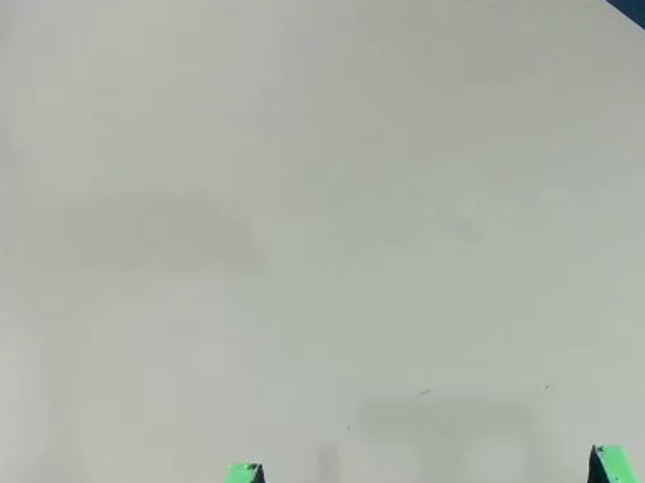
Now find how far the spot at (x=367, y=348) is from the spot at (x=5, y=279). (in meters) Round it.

0.17 m

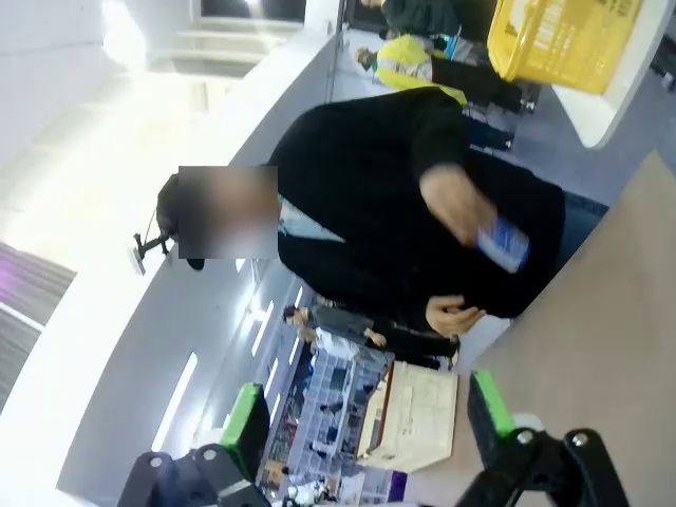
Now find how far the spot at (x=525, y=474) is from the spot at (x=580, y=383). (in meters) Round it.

0.56 m

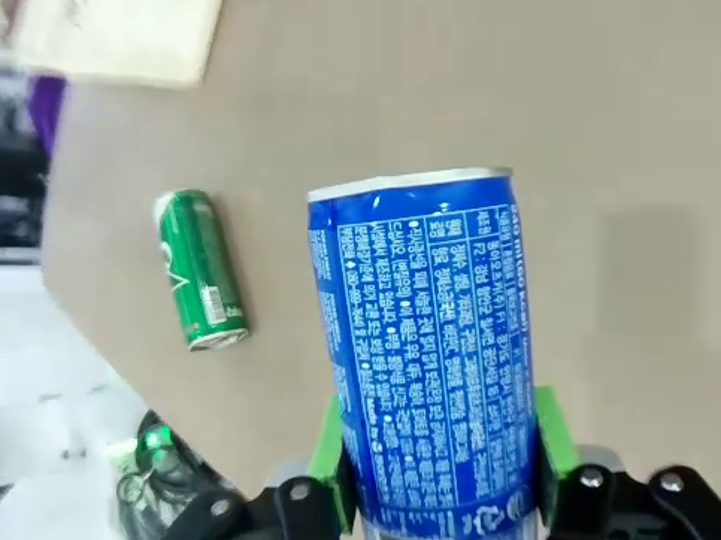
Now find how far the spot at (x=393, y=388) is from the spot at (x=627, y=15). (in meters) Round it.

0.23 m

